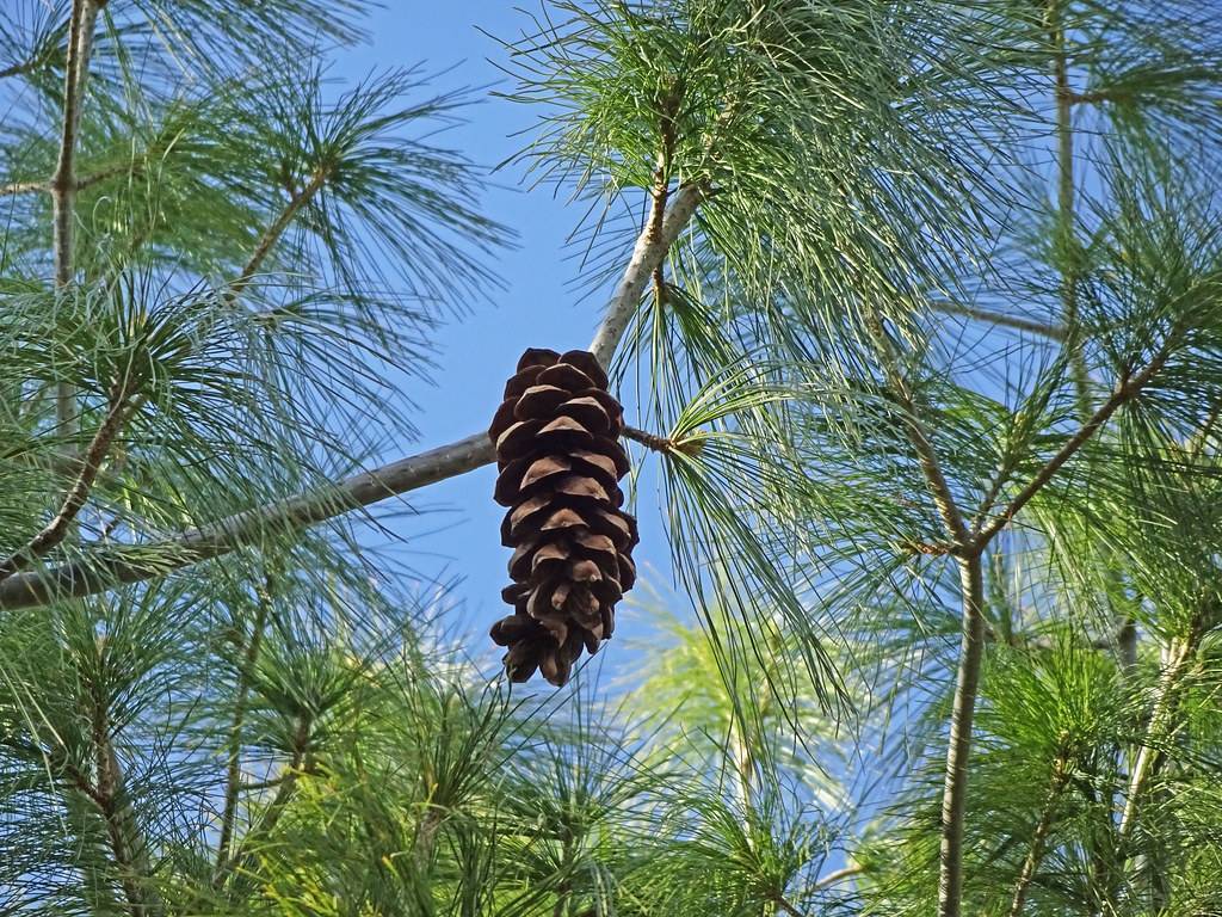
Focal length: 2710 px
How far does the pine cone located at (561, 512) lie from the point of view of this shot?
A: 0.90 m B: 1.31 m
B: 1.31 m
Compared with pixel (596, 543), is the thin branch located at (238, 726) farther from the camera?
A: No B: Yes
B: Yes
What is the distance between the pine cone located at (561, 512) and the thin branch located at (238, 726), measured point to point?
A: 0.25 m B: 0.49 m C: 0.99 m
B: 0.49 m
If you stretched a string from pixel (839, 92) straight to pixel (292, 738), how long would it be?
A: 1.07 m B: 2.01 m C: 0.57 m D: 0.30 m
C: 0.57 m
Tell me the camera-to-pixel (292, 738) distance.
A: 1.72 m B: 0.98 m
A: 1.72 m
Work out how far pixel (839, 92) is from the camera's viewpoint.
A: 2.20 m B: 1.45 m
B: 1.45 m
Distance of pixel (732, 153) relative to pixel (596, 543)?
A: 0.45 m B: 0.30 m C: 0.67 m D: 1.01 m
B: 0.30 m
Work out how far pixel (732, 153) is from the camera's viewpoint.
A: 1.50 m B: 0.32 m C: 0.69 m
A: 1.50 m
